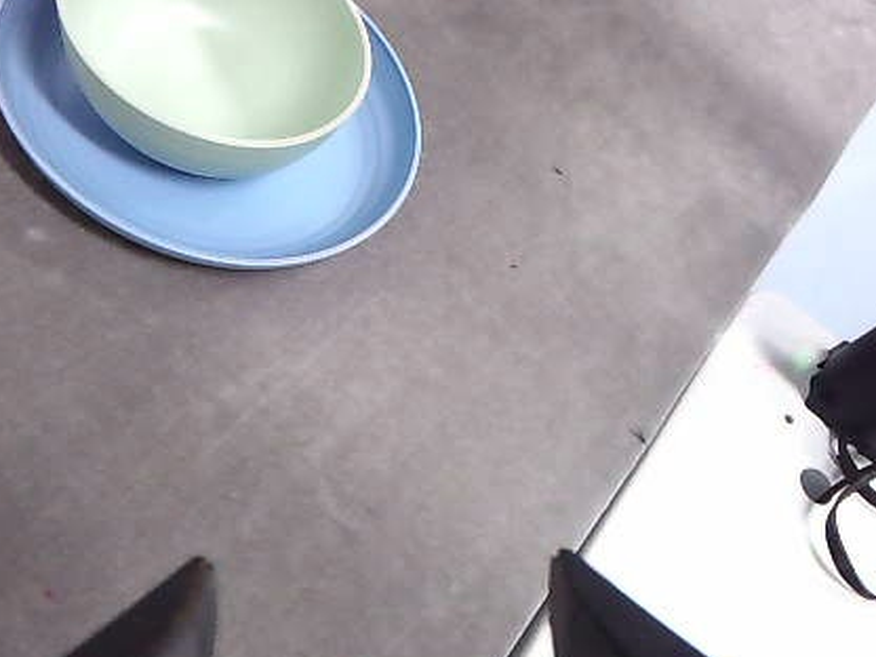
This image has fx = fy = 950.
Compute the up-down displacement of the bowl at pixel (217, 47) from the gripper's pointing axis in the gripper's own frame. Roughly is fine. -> Up: 5 centimetres
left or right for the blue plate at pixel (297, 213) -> Left
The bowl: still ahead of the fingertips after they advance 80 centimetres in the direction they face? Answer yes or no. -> No
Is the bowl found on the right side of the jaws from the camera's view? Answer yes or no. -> No
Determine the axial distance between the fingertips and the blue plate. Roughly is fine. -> 34 centimetres
